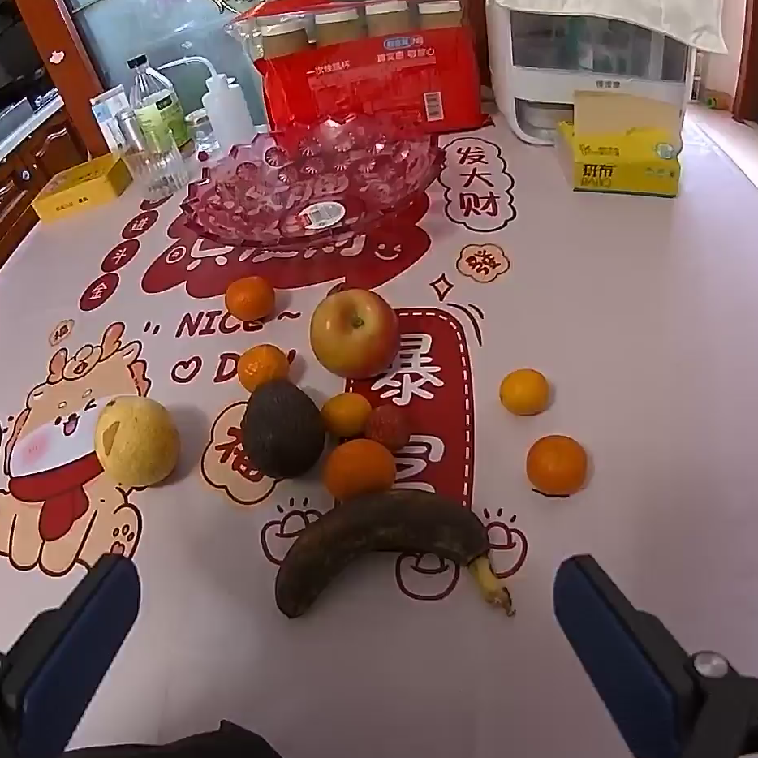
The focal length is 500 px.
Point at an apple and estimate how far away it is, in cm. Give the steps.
Position in the image: (355, 325)
Endpoints: (310, 333), (398, 333)
Apparent span = 398 - 310 = 88 px
Actual span ~ 6.3 cm
Depth = focal length * actual span / apparent span = 500 * 6.3 / 88 = 35.8 cm
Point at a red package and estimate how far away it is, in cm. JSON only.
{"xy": [419, 76], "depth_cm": 51.7}
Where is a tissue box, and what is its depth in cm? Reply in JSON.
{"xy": [626, 160], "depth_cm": 42.2}
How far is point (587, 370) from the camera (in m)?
0.348
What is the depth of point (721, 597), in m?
0.235
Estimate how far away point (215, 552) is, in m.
0.325
